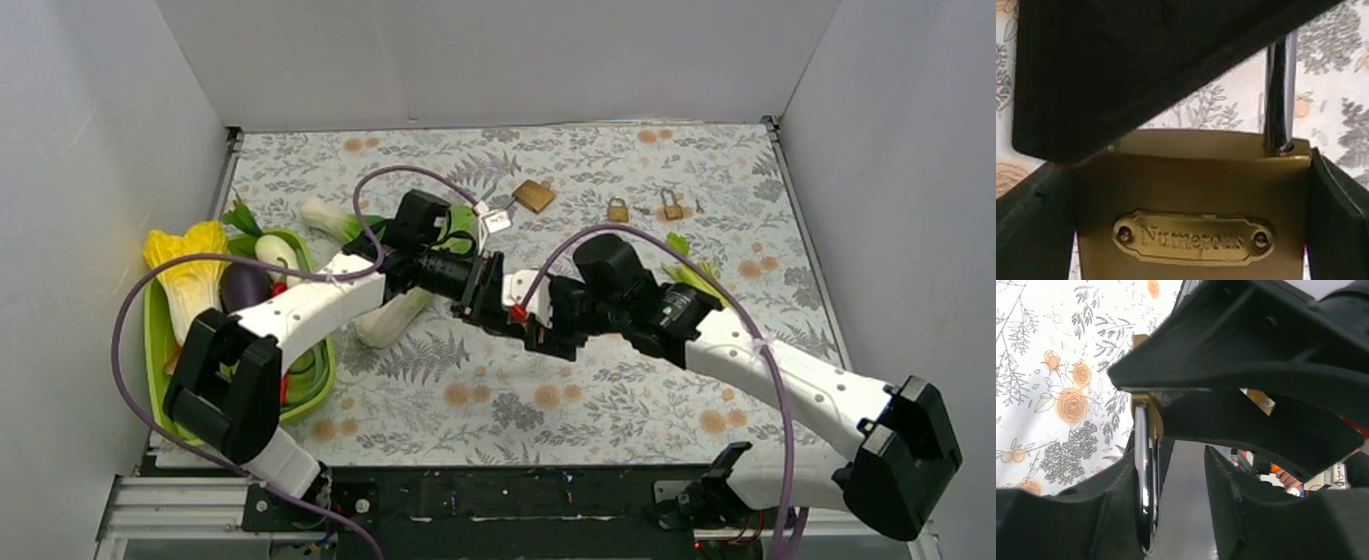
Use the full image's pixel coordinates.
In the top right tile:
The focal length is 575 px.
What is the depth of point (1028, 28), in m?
0.084
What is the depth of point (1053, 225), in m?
0.115
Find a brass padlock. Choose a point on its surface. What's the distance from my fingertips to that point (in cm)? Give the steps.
Where the fingertips would meet: pixel (1192, 166), depth ≈ 14.9 cm
Brass padlock: pixel (1190, 238), depth ≈ 13.2 cm
Ahead = object depth − fingertip depth = 13.2 − 14.9 = -1.7 cm
Right of the fingertips ≈ 0.0 cm
Down from the fingertips ≈ 1.4 cm
Total distance = √(ahead² + right² + down²) = √((-1.7)² + 0.0² + 1.4²) = 2.2 cm
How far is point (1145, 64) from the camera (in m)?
0.083
